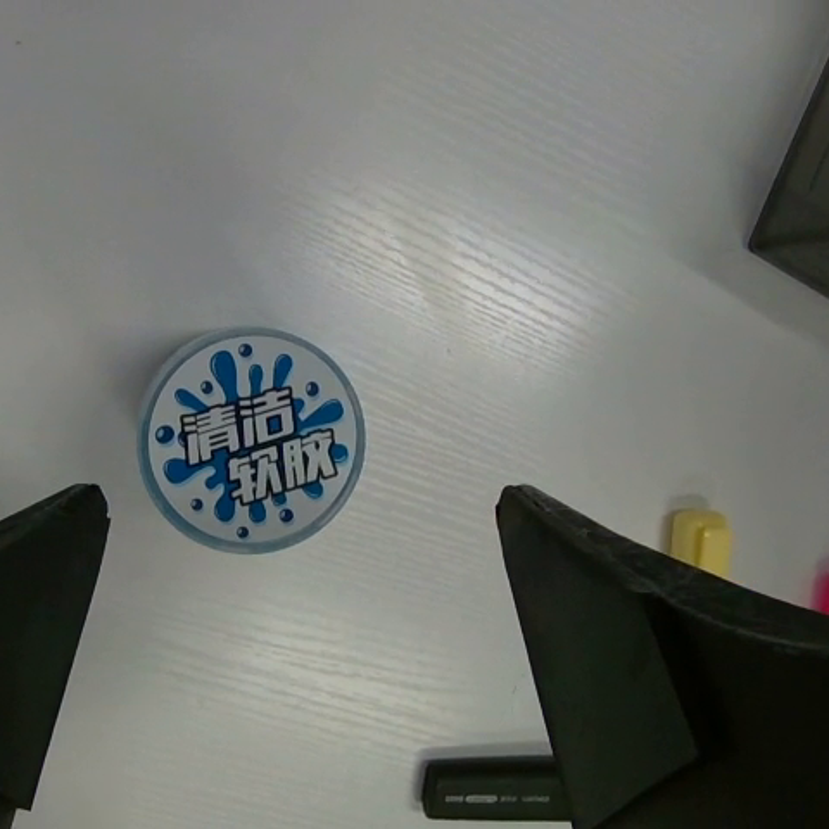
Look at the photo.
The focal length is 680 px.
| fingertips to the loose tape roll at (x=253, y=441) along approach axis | 0.032 m |
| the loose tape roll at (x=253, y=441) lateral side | left |
